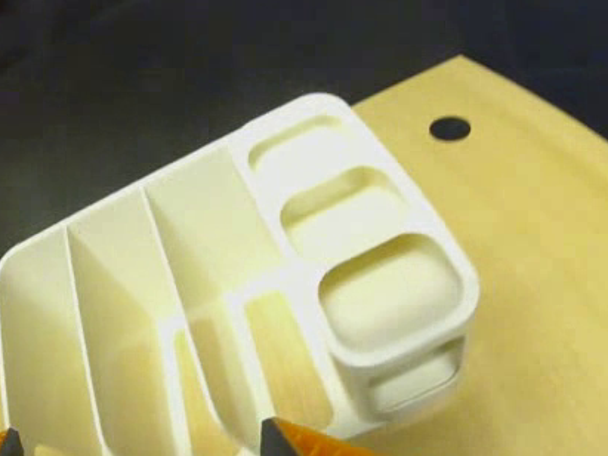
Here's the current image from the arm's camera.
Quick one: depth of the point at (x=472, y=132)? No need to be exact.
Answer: 523mm.
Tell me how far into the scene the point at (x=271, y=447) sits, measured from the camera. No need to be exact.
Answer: 138mm.
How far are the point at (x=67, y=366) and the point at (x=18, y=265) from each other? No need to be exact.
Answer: 121mm.
